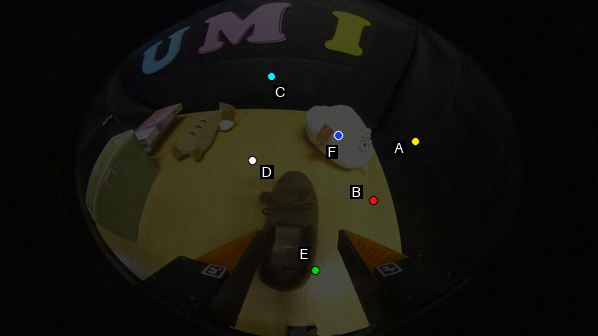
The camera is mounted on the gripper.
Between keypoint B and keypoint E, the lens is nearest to keypoint E.
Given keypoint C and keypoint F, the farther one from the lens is keypoint C.
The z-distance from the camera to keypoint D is thirty-seven centimetres.
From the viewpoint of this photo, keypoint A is fifty-five centimetres away.
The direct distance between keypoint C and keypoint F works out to forty-five centimetres.
